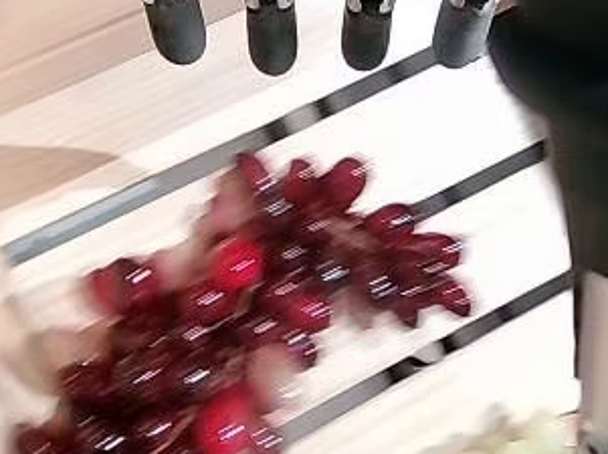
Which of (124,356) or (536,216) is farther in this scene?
(536,216)

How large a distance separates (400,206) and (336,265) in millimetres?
45

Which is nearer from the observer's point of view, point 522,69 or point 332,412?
point 522,69

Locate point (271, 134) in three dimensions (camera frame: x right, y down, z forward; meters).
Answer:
(-0.018, -0.050, 0.332)

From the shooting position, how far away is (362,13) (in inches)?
6.18

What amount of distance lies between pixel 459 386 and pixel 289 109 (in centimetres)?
18.1

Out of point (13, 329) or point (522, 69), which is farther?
point (13, 329)

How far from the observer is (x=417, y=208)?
1.139ft

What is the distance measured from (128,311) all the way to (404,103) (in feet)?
0.596

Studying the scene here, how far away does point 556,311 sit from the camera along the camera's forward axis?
0.364 m

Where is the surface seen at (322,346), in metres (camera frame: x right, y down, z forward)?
(0.009, 0.064, 0.340)

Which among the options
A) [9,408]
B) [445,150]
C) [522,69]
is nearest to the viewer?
[522,69]

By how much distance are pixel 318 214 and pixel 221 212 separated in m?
0.049

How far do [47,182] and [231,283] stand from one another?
112 mm

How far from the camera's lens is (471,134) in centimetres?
35.2

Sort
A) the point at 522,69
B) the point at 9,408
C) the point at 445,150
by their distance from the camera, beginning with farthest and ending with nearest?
the point at 445,150 → the point at 9,408 → the point at 522,69

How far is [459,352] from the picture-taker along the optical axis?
353 mm

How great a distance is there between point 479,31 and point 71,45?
6.87 inches

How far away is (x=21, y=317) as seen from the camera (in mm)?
306

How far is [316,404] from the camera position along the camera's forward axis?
1.118ft

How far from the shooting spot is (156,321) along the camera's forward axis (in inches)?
11.06

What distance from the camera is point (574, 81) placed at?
0.057 m

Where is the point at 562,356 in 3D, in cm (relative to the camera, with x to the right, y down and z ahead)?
(15.0, 7.5, 36.5)
